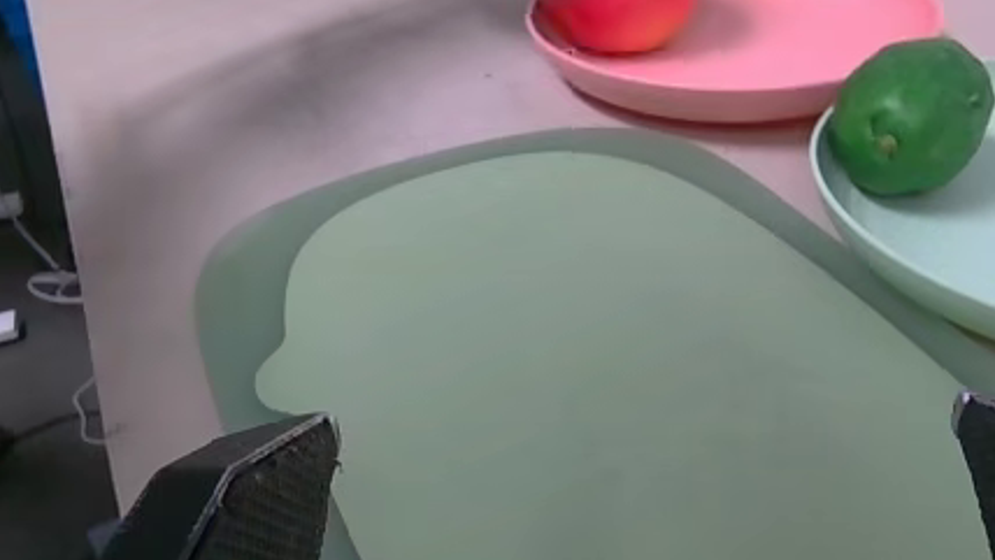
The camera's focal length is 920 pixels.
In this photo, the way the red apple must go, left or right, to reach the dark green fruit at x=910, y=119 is right.
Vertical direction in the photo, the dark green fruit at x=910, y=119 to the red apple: up.
